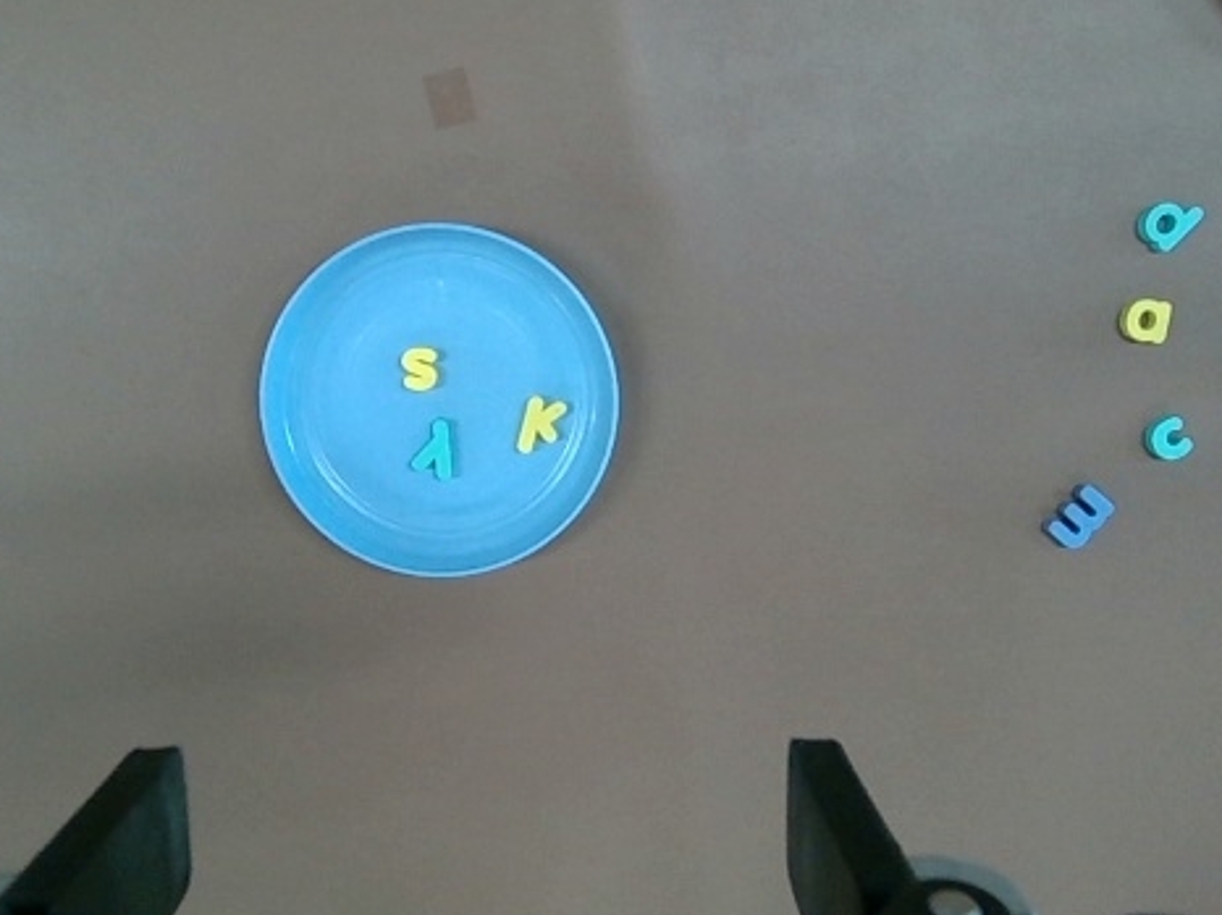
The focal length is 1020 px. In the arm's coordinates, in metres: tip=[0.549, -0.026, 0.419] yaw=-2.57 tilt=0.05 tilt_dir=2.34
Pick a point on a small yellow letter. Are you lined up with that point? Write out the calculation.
Small yellow letter: pixel (538, 412)
Where the gripper would land: (532, 389)
Gap right in the image ≈ 0.004 m
Gap up in the image ≈ -0.013 m
Image right, in the arm's axes = (cos(yaw), sin(yaw)) = (cos(-2.57), sin(-2.57)) = (-0.841, -0.541)
Image up, in the arm's axes = (-sin(yaw), cos(yaw)) = (0.541, -0.841)
Move = gap right · image right + gap up · image up = 0.004 · (-0.841, -0.541) + (-0.013) · (0.541, -0.841) = (-0.010, 0.009) m
Target = tip + move = (0.549, -0.026) + (-0.010, 0.009) = (0.539, -0.017) m
Length of the move = √((-0.010)² + 0.009²) = 0.013 m
Lined up (within 0.02 m)? 0.013 < 0.02, so yes
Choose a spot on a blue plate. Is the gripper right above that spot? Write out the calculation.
Blue plate: pixel (410, 473)
Where the gripper would land: (532, 389)
Gap right in the image ≈ -0.071 m
Gap up in the image ≈ -0.047 m
Image right, in the arm's axes = (cos(yaw), sin(yaw)) = (cos(-2.57), sin(-2.57)) = (-0.841, -0.541)
Image up, in the arm's axes = (-sin(yaw), cos(yaw)) = (0.541, -0.841)
Move = gap right · image right + gap up · image up = -0.071 · (-0.841, -0.541) + (-0.047) · (0.541, -0.841) = (0.034, 0.078) m
Target = tip + move = (0.549, -0.026) + (0.034, 0.078) = (0.583, 0.052) m
Length of the move = √(0.034² + 0.078²) = 0.085 m
Lined up (within 0.02 m)? 0.085 ≥ 0.02, so no
